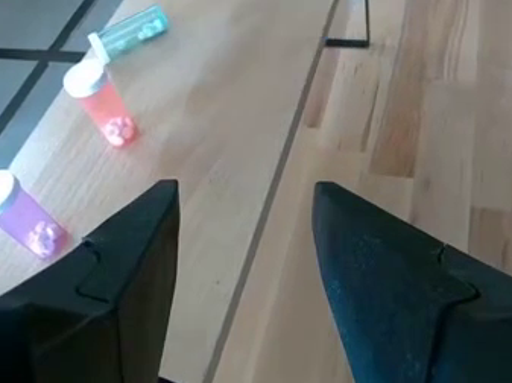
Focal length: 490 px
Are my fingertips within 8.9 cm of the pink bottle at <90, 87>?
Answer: Nope
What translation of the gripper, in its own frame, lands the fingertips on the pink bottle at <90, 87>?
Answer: Left: 8.4 cm, down: 2.9 cm and forward: 19.3 cm
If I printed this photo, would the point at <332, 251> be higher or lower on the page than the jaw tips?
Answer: Lower
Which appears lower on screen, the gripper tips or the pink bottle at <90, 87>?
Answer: The gripper tips
